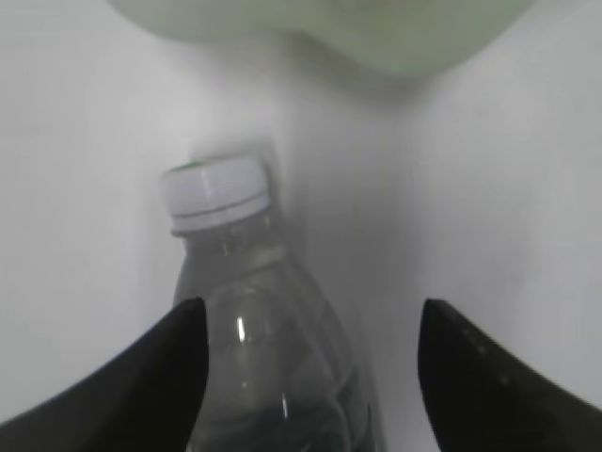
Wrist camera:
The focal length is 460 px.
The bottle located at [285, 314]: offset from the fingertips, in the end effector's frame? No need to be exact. You'd move 1 cm to the left, 2 cm down and 4 cm forward.
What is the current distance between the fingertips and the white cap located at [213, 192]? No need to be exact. It's 6 cm.
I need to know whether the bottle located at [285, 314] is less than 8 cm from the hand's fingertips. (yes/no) Yes
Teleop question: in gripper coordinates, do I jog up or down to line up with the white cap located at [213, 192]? Move up.
